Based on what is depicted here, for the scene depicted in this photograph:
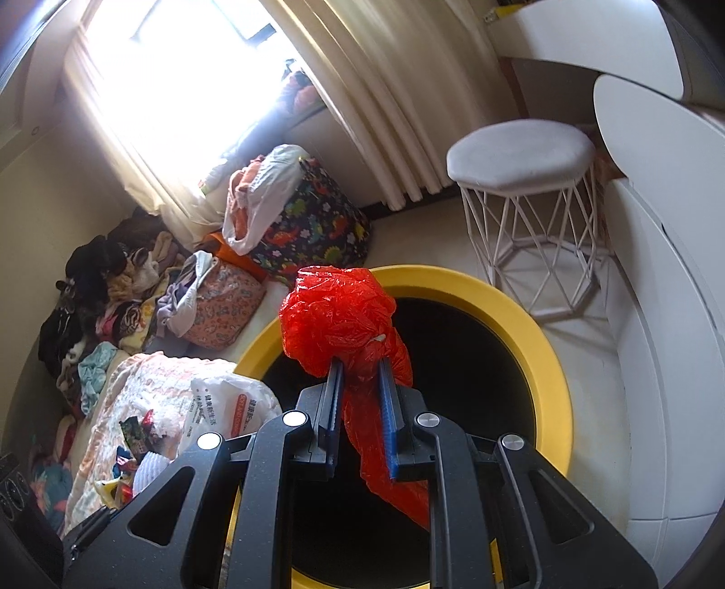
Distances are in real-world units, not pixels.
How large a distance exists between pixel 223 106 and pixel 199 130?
0.270 metres

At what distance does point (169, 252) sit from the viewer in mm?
1521

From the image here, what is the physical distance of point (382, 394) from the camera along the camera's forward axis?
0.311 ft

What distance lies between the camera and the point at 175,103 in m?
1.184

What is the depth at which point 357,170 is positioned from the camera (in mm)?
1174

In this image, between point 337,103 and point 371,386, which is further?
point 337,103

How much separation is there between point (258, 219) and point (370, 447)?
3.284ft

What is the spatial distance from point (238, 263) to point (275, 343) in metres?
1.417

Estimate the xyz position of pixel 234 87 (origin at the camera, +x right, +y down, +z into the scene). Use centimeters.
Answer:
(-74.2, -123.3, 115.8)

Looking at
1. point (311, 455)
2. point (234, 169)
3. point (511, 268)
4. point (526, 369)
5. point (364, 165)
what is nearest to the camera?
point (311, 455)

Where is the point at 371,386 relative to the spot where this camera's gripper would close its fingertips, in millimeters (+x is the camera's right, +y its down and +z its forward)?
(3, 1, -15)

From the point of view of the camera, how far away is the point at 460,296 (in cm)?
19.0

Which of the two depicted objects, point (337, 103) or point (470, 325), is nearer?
point (470, 325)

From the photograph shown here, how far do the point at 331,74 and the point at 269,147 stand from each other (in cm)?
50.1

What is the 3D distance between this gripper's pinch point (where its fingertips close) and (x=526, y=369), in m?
0.098

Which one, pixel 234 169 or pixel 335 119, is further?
pixel 234 169

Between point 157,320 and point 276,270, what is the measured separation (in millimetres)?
934

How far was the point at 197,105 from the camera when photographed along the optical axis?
4.067 ft

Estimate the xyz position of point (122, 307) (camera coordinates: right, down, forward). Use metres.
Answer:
(-1.499, 0.066, 1.265)

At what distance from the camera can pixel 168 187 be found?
4.177 feet

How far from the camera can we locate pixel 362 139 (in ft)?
3.056

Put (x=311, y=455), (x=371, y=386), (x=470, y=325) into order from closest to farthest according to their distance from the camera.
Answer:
(x=311, y=455) → (x=371, y=386) → (x=470, y=325)

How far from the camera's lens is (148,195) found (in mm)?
1436

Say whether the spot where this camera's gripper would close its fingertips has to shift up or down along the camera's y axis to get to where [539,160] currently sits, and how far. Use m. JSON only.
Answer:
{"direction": "up", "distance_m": 0.283}

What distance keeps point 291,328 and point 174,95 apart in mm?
2061

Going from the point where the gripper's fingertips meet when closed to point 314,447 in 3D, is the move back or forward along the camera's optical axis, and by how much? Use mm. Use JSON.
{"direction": "back", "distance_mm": 58}

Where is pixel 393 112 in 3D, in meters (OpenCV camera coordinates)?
(0.120, -0.678, 0.850)
